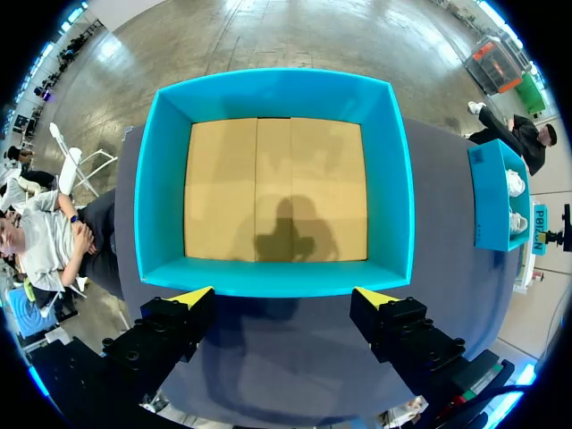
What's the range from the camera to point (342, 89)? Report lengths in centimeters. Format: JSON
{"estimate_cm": 23.6}
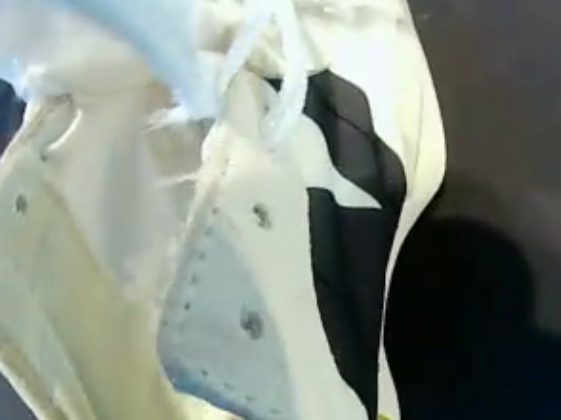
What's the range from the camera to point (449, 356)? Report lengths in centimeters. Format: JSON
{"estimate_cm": 15.1}
